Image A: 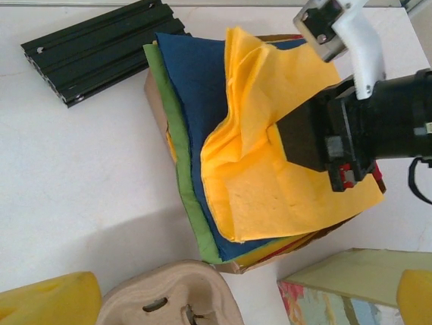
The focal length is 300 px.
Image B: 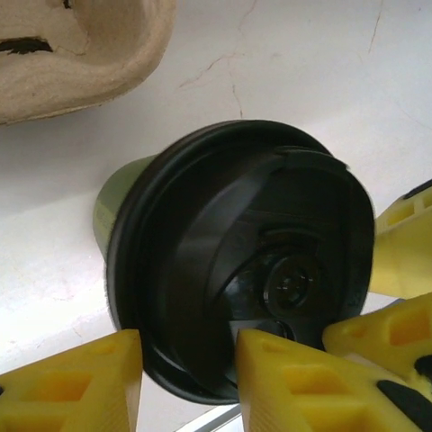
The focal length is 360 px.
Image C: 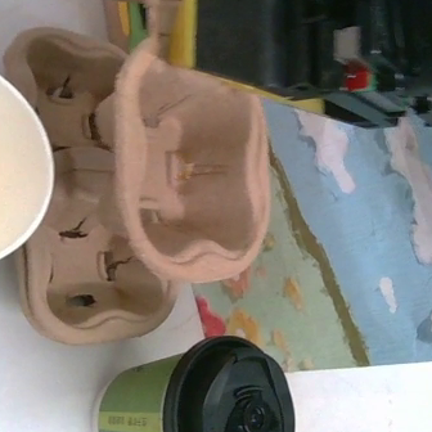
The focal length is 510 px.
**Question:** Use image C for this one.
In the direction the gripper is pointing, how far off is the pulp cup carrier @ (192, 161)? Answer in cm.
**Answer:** 18.2 centimetres

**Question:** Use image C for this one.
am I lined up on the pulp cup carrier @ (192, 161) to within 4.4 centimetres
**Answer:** yes

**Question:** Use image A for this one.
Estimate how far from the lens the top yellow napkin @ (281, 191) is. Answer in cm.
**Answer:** 25.9 centimetres

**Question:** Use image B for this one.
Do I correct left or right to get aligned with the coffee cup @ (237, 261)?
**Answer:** right

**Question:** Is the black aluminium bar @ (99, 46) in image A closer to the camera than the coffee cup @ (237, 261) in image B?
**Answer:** no

